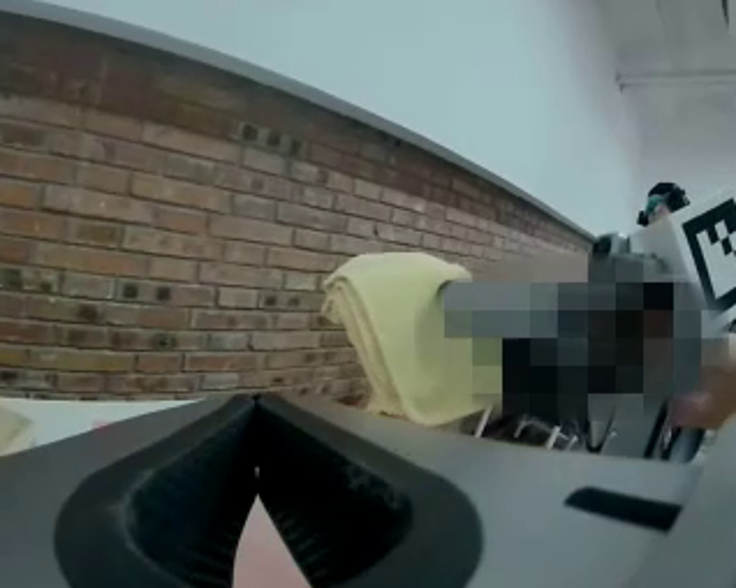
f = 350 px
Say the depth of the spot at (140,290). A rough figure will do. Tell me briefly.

66 cm or so.

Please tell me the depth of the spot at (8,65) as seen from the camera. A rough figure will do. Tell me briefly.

Approximately 32 cm.

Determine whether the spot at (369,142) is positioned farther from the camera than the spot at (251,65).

yes

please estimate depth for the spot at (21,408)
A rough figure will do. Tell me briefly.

Its depth is about 38 cm.

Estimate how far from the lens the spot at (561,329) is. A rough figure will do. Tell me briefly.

Roughly 19 cm from the viewpoint.

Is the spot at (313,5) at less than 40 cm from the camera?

no

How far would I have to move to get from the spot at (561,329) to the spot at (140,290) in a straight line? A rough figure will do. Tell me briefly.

Approximately 75 cm.

